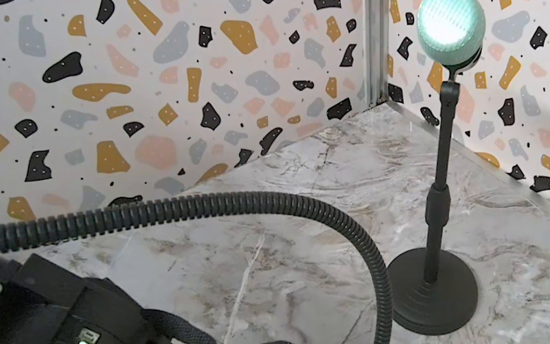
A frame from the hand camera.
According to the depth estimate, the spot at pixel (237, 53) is 76.0 cm from the camera.
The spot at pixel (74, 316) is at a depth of 22.3 cm.
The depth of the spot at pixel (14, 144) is 67.8 cm.
